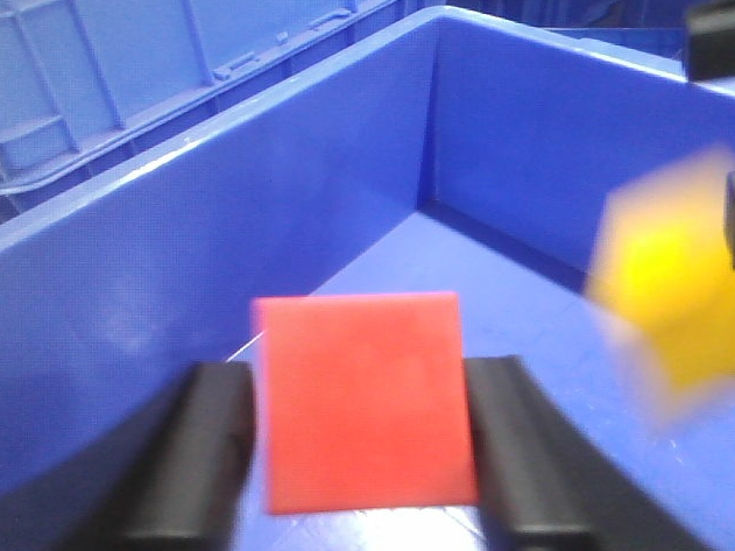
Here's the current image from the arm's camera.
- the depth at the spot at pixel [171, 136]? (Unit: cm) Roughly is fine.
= 36
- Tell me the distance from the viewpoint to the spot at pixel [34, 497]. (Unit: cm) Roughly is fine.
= 7
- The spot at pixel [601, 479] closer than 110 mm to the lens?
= yes
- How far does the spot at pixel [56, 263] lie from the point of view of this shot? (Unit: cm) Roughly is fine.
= 28
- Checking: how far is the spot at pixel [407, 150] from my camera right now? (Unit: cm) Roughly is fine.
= 46
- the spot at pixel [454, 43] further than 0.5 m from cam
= no
